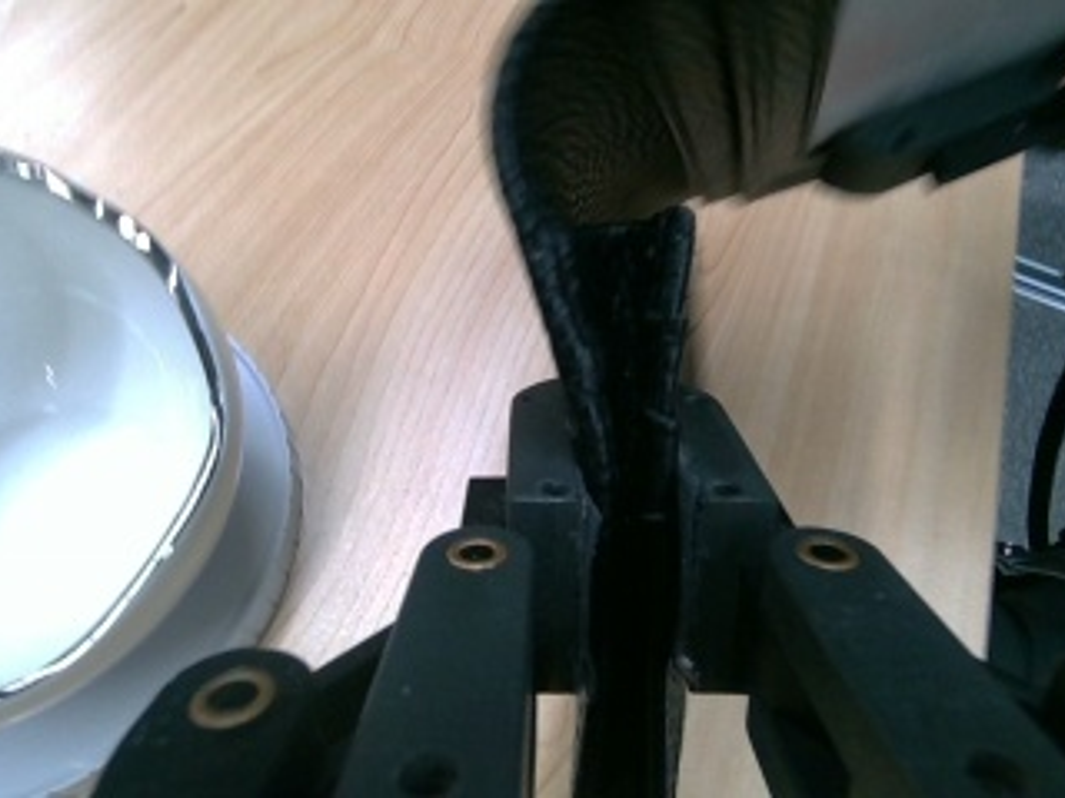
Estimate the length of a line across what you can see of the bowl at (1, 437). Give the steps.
True size ≈ 12.4 cm
Edges: (36, 164), (36, 709)
Size in the image = 709 - 164 = 545 px
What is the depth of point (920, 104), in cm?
11.6
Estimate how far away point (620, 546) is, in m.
0.088
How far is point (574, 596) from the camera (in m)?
0.080
